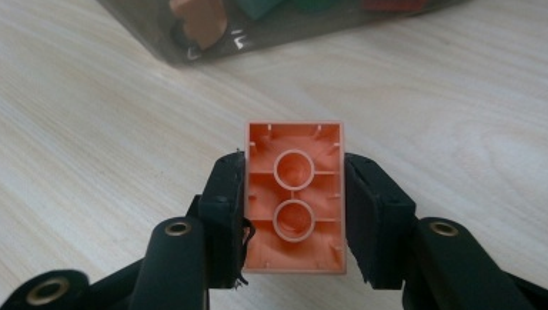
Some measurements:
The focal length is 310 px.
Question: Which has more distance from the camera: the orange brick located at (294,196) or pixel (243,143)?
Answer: Pixel (243,143) is further away.

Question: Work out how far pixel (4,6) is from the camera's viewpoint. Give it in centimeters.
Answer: Roughly 22.3cm from the viewpoint.

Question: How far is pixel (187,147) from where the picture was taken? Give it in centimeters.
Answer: Around 16.4cm.

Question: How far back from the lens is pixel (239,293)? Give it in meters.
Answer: 0.137m, roughly.

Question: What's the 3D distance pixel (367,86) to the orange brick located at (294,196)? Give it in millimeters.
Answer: They're about 92mm apart.

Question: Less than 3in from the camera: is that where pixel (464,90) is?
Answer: No

